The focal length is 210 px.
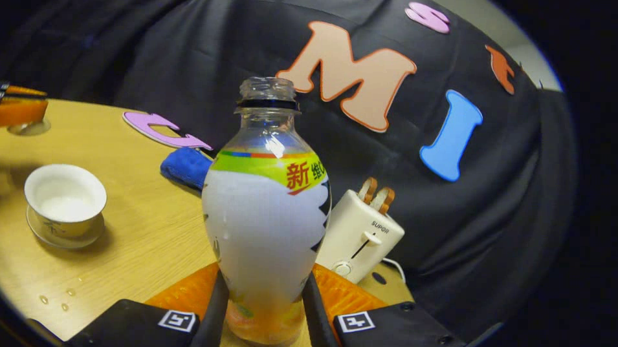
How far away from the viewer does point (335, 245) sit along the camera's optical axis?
0.340 m

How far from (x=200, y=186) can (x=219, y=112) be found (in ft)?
1.410

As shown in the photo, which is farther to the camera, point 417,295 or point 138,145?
point 417,295

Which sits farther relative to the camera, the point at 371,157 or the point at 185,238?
the point at 371,157

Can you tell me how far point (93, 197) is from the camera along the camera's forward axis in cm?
11.3

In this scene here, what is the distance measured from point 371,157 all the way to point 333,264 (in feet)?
1.246

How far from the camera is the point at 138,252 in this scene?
0.158 metres

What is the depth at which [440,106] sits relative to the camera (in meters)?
0.543

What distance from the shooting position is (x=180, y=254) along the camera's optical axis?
8.08 inches

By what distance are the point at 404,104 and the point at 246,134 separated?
0.636 m

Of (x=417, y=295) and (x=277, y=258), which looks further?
(x=417, y=295)

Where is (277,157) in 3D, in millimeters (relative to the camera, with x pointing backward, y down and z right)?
(-74, -7, -11)

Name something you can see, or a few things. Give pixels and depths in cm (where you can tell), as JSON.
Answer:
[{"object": "table", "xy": [140, 240], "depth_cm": 17.6}, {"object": "teacup", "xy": [65, 198]}, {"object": "uncapped water bottle", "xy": [266, 221]}]

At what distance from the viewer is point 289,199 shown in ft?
0.234

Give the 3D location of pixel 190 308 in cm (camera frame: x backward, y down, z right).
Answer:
(-6.4, 7.2, -5.0)

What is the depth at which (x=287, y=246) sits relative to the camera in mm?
74

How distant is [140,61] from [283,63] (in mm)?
833

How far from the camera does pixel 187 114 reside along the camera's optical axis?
27.89 inches
